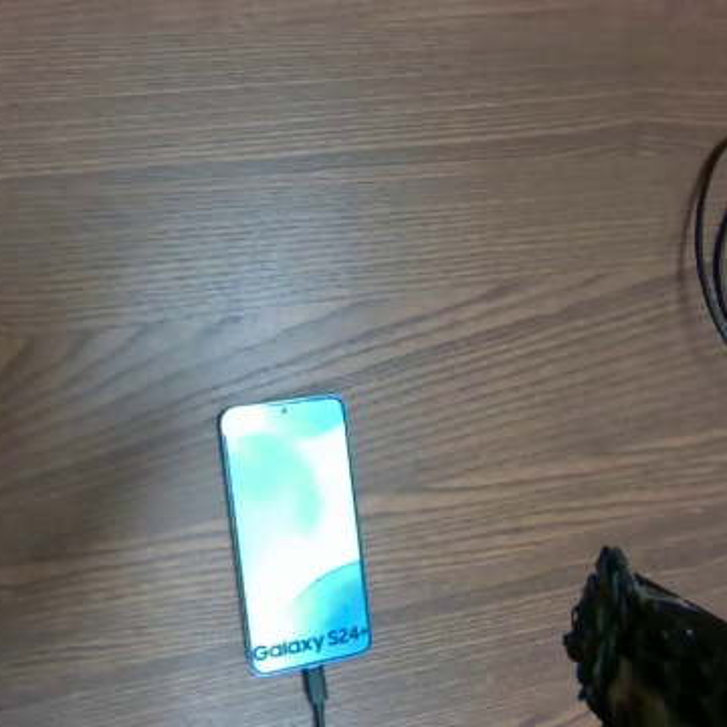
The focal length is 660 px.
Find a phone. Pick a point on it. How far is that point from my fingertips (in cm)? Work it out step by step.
Where the fingertips would meet: pixel (271, 597), depth ~ 9.5 cm
Phone: pixel (297, 542), depth ~ 39.0 cm
Ahead = object depth - fingertip depth = 39.0 - 9.5 = 29.5 cm
Right of the fingertips ~ 1.3 cm
Down from the fingertips ~ 7.1 cm
Distance = sqrt(ahead**2 + right**2 + down**2) = sqrt(29.5**2 + 1.3**2 + 7.1**2) = 30.4 cm
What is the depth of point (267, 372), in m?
0.396
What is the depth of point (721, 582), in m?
0.464
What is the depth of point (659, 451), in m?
0.454
